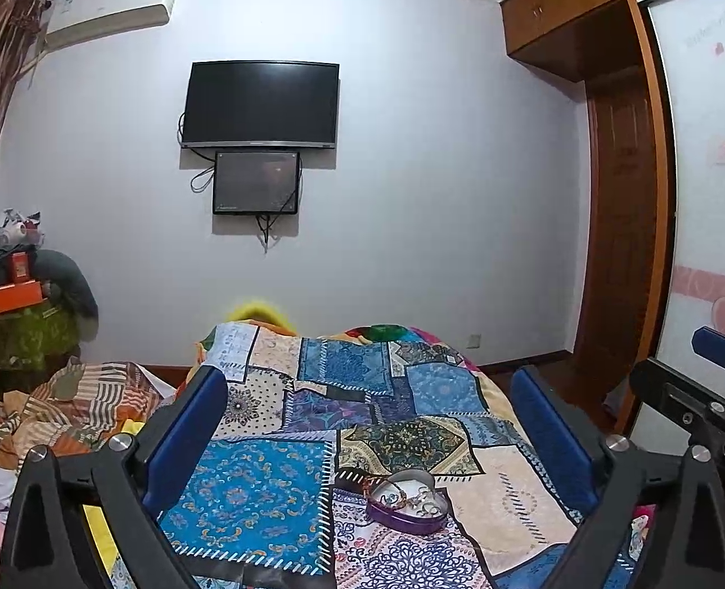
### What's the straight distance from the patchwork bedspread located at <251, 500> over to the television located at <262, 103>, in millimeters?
~1540mm

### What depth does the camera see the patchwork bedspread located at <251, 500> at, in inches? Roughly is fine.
~15in

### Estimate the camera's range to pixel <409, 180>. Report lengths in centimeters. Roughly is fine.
~169cm

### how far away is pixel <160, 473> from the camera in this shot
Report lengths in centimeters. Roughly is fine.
~7cm

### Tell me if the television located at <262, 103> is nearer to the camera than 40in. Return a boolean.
false

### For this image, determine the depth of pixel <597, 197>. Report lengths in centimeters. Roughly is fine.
~185cm

